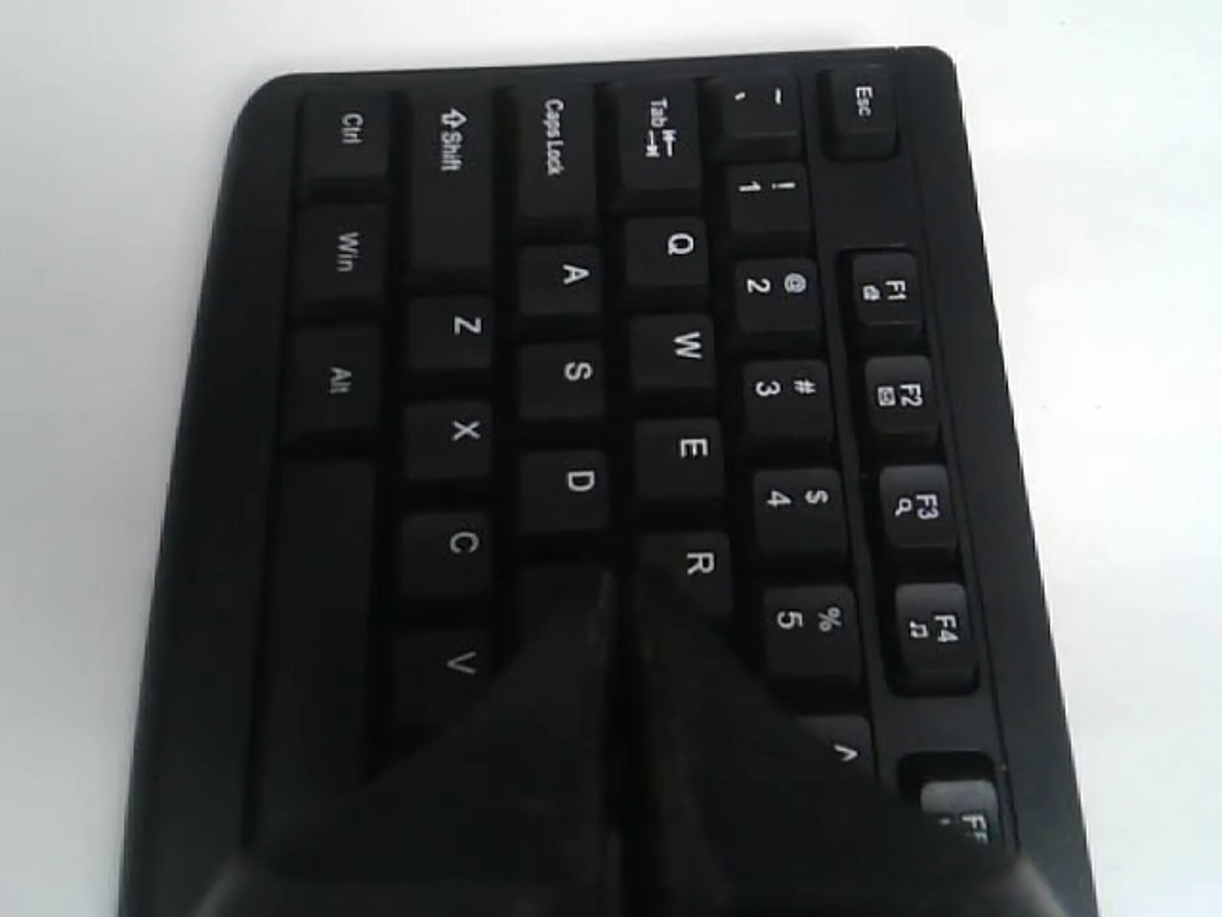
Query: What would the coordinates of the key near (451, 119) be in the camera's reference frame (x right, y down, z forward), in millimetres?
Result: (-29, -55, 173)
